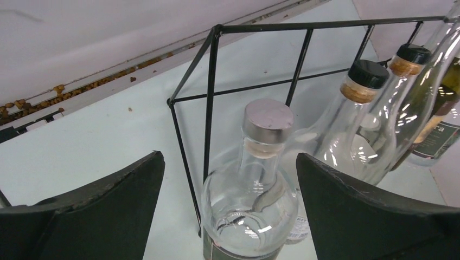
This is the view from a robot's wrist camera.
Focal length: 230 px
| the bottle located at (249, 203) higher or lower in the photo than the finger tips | Lower. |
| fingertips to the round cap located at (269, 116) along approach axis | 2 centimeters. |
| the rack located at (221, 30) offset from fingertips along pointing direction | 6 centimeters. |
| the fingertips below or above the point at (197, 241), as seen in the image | Above. |
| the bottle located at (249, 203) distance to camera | 19 centimeters. |
